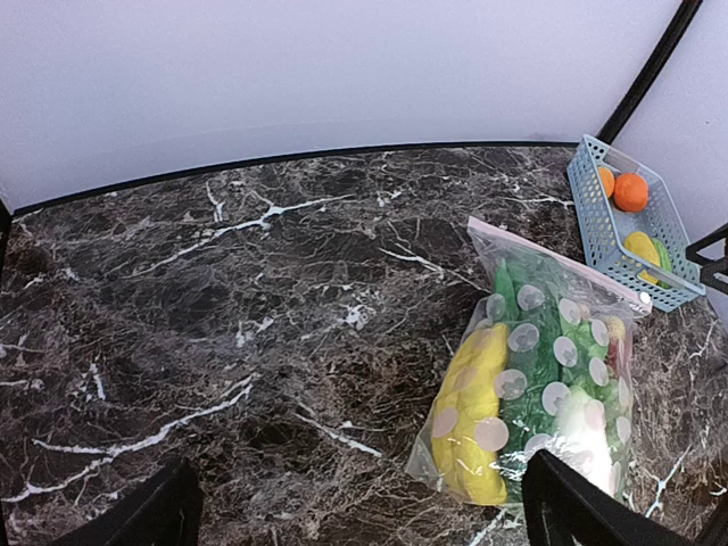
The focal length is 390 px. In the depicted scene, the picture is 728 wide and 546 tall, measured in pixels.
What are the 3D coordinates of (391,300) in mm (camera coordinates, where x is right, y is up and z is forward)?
(40, -28, 415)

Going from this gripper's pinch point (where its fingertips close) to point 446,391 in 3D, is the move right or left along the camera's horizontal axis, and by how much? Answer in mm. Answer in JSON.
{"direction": "right", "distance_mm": 71}

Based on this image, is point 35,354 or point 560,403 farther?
point 35,354

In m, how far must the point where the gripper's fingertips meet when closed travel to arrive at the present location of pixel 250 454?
0.248

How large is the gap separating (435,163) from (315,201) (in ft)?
0.681

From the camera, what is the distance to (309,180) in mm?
493

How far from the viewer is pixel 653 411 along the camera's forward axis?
39.2 centimetres

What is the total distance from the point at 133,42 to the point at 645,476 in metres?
0.769

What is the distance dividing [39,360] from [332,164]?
0.433m

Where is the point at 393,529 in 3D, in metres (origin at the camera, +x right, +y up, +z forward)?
(0.033, -0.218, 0.284)

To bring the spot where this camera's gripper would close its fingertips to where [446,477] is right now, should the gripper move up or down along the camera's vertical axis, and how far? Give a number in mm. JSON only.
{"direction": "down", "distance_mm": 101}

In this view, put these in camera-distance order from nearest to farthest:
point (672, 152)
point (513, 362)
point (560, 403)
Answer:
1. point (560, 403)
2. point (513, 362)
3. point (672, 152)

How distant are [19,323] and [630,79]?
44.30 inches

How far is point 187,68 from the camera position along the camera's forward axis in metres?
0.372

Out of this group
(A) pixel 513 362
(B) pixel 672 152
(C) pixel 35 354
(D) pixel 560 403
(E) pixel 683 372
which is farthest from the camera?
(B) pixel 672 152

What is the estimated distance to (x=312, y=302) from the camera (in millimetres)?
395

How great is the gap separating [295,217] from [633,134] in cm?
80.7

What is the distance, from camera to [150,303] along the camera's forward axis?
0.358 m

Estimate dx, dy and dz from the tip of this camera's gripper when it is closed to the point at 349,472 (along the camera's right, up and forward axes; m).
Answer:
(-0.006, -0.117, 0.215)

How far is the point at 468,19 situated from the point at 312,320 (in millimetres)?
442

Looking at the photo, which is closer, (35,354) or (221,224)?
(35,354)

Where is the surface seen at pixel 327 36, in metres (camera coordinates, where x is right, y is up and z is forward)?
(-0.033, 0.283, 0.406)

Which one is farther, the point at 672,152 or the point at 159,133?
the point at 672,152

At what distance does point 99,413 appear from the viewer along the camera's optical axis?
0.286 metres

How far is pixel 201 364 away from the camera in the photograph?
1.101ft

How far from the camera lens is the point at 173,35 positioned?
33.3 cm

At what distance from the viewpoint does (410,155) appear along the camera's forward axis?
56.4cm
